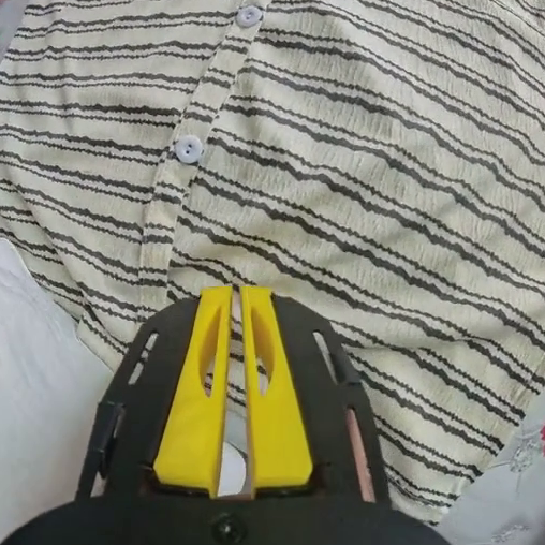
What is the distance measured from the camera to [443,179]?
0.625 ft

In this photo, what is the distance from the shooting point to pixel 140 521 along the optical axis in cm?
3.9

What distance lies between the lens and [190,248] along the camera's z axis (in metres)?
0.217

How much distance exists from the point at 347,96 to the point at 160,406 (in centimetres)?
21.7

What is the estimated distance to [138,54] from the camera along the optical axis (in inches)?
8.43

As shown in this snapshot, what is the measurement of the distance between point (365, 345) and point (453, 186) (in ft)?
0.417

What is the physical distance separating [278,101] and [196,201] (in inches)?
3.71

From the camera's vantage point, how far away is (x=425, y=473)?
20.4cm

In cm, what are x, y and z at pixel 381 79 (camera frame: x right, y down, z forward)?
(8.0, -13.4, 18.6)

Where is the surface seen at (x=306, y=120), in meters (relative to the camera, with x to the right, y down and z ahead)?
(0.026, -0.106, 0.201)

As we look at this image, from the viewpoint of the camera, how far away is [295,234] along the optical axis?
207mm

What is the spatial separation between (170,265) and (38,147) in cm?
19.8

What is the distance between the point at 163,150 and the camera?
0.713 feet

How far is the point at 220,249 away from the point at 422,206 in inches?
5.67

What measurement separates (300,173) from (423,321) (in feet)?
0.432

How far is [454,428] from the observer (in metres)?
0.207

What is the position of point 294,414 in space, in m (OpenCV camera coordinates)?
(0.006, 0.035, 0.070)

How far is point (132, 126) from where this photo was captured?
0.221m
